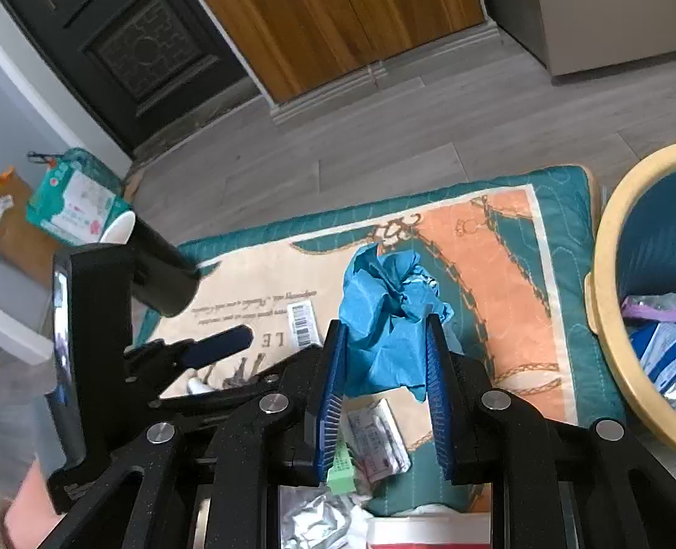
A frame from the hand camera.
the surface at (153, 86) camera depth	133.8 centimeters
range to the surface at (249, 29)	74.0 centimeters
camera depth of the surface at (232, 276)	41.6 centimeters
